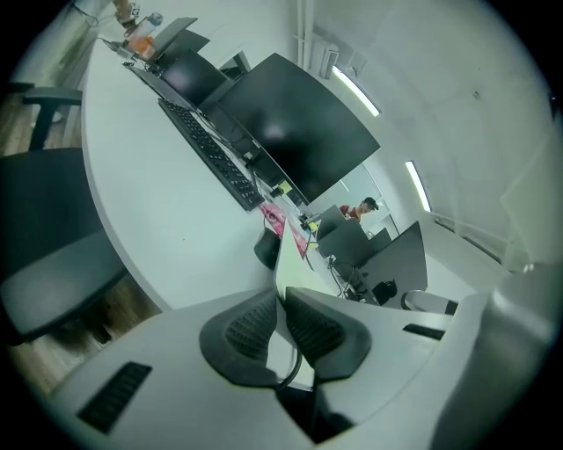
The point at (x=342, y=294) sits 21.1in from the camera.
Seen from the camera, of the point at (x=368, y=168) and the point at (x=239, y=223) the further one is the point at (x=368, y=168).
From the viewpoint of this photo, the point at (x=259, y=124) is 18.1in away.
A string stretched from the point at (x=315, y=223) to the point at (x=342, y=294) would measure 14.1in.
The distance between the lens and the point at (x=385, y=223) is 134.3in.
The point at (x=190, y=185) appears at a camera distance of 7.0in.
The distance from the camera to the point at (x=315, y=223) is 24.4in.
